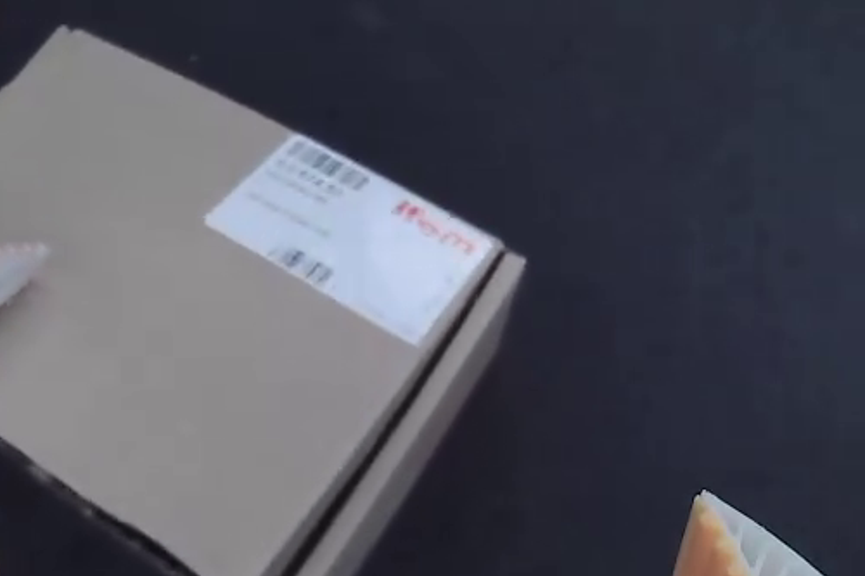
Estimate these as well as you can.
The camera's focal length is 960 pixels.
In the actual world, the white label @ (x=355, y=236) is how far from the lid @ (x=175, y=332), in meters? 0.057 meters
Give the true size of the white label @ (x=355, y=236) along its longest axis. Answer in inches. 2.7 inches
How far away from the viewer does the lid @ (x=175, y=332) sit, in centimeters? 26.0 centimeters
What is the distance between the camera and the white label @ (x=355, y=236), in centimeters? 26.6 centimeters
